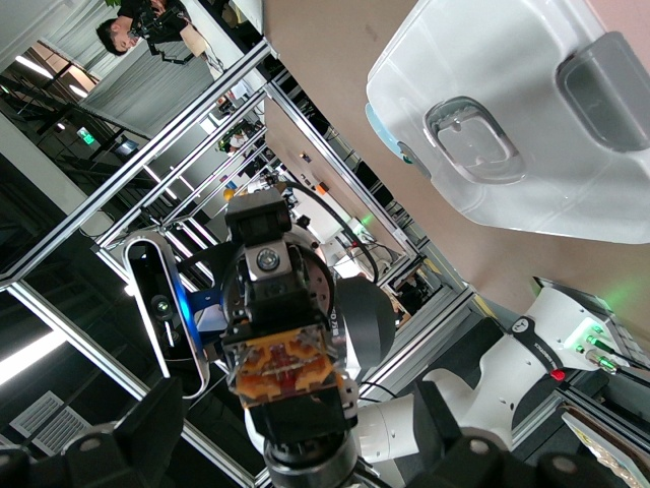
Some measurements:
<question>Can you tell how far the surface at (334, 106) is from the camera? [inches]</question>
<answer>I'd say 47.1 inches.</answer>
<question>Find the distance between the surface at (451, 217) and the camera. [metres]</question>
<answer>About 1.094 metres from the camera.</answer>
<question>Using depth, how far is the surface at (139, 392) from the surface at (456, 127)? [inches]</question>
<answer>Looks like 56.3 inches.</answer>
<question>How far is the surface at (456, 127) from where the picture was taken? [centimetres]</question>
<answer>36.9 centimetres from the camera.</answer>
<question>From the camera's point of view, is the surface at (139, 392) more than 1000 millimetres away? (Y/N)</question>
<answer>Y</answer>
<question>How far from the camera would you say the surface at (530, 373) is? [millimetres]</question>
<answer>I'd say 806 millimetres.</answer>
